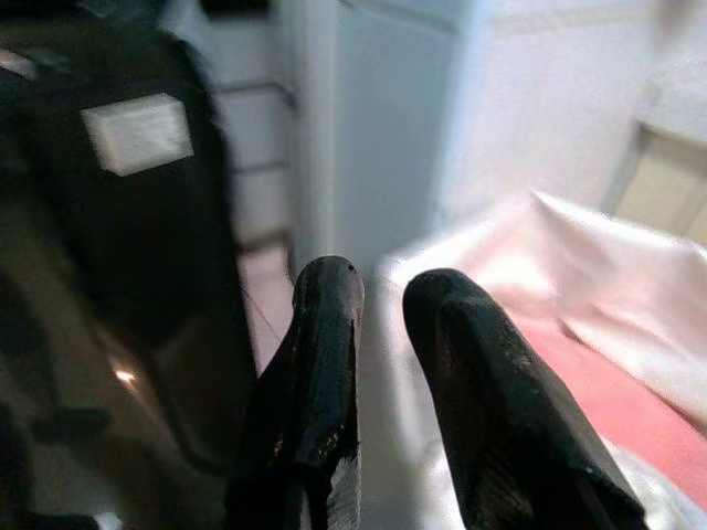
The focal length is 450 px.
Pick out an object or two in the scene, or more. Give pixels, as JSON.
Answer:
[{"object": "pink clothes", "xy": [619, 410]}]

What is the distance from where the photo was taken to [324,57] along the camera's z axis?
0.345m

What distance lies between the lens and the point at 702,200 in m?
0.393

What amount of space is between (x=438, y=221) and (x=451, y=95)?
0.081 metres

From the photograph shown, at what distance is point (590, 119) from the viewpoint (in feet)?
0.970

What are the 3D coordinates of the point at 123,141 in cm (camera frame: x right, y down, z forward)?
(-17.6, -9.1, 34.0)

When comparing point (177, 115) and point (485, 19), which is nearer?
point (485, 19)

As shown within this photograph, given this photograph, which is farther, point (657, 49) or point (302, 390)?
point (657, 49)

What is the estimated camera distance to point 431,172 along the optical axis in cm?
29.3

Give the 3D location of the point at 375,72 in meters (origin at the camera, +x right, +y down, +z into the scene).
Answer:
(0.016, -0.132, 0.311)

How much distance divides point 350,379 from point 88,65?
1.112 feet

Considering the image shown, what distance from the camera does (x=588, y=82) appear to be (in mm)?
273

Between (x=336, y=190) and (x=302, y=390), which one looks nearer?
(x=302, y=390)

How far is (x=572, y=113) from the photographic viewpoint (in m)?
0.282

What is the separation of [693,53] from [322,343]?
38.4 cm

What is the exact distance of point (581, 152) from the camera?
12.17 inches

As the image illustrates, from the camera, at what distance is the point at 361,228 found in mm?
390

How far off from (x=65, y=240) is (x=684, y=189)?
0.531 m
